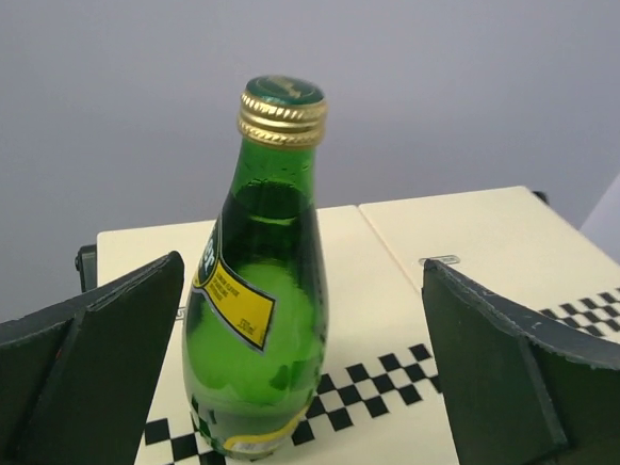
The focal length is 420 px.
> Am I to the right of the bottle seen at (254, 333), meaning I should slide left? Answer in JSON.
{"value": true}
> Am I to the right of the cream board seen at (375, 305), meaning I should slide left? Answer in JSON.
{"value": false}
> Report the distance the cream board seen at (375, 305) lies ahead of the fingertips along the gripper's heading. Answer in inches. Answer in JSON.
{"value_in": 2.7}
